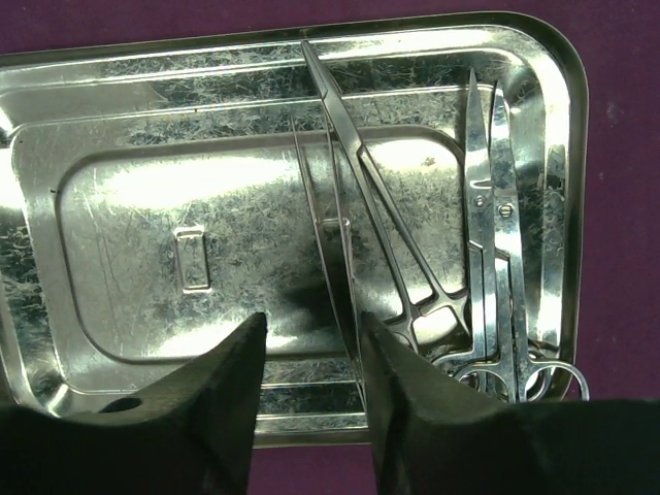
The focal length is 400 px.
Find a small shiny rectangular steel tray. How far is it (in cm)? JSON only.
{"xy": [157, 224], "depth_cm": 16.5}
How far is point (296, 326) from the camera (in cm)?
17.0
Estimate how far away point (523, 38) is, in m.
0.141
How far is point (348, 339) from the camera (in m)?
0.171
